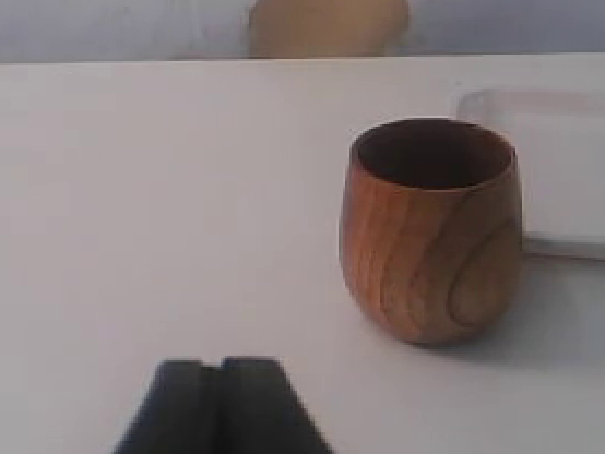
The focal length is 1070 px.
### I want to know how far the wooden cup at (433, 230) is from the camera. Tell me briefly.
Maybe 406 millimeters.

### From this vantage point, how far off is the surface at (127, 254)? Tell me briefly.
505 millimeters, roughly.

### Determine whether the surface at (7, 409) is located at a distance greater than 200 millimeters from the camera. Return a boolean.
True

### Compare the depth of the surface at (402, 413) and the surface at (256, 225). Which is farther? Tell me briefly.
The surface at (256, 225) is deeper.

